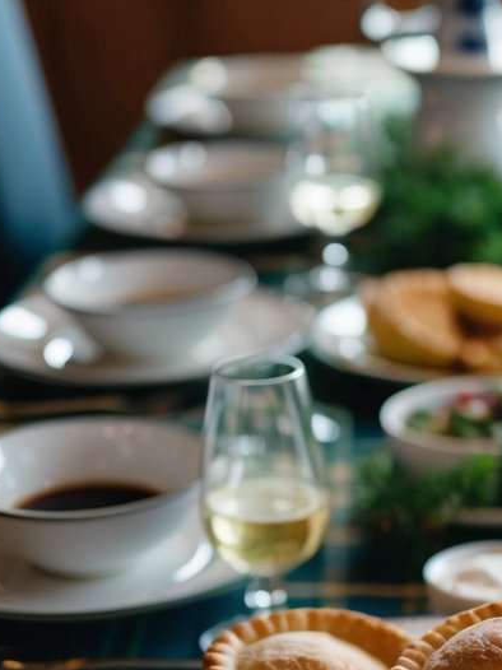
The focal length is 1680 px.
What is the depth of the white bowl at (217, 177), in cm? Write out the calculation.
Endpoints: (144, 169), (286, 169)
Actual size ≈ 17.8 cm
Size in the image = 286 - 144 = 142 px
Depth = focal length × actual size / size in the image = 1680 × 17.8 / 142 = 210.6 cm
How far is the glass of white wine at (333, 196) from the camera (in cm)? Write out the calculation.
Endpoints: (334, 90), (326, 300)
Actual size ≈ 21.6 cm
Size in the image = √((334 - 326)² + (300 - 90)²) = 210 px
Depth = focal length × actual size / size in the image = 1680 × 21.6 / 210 = 172.8 cm
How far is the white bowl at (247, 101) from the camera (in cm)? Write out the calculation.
Endpoints: (188, 79), (307, 79)
Actual size ≈ 18.7 cm
Size in the image = 307 - 188 = 119 px
Depth = focal length × actual size / size in the image = 1680 × 18.7 / 119 = 264.0 cm
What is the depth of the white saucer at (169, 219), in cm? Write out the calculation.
Endpoints: (94, 185), (301, 237)
Actual size ≈ 24.8 cm
Size in the image = √((301 - 94)² + (237 - 185)²) = 213 px
Depth = focal length × actual size / size in the image = 1680 × 24.8 / 213 = 195.6 cm
